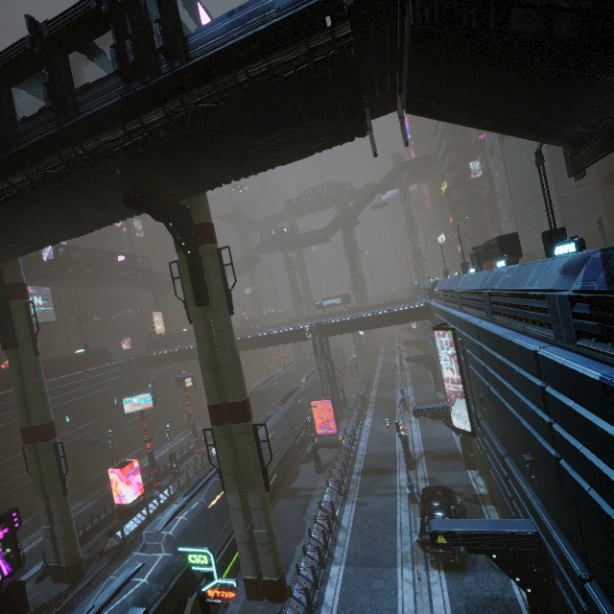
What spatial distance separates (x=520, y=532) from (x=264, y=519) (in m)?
10.9

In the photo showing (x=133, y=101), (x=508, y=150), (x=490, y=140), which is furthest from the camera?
(x=490, y=140)

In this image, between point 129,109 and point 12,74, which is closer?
point 129,109

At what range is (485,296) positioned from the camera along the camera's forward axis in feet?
42.2

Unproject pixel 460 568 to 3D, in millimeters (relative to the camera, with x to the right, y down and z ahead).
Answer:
(7582, 12873, 15117)

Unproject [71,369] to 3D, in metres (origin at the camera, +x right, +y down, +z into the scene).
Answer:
(-27.14, 7.24, 35.38)

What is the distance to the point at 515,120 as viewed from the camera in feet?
31.8

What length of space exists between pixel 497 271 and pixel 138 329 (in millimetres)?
61974

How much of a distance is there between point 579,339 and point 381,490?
20.1 meters

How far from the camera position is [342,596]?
14930mm

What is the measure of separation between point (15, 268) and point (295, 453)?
2535 centimetres

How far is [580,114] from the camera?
8.52m

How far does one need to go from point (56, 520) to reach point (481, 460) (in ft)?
91.5

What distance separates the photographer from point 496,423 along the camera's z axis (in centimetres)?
1450

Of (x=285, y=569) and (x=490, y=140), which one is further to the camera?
(x=490, y=140)

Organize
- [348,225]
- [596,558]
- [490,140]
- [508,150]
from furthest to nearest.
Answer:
[348,225]
[490,140]
[508,150]
[596,558]

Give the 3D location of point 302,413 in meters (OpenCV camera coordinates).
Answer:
(-0.52, 12.97, 37.22)

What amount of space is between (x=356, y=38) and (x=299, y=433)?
2993 cm

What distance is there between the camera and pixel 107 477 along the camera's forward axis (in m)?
33.9

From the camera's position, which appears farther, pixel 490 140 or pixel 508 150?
pixel 490 140

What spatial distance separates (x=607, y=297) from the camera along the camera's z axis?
5641mm

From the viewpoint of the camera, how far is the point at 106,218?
14.7 m

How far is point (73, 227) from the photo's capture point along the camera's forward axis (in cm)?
1502
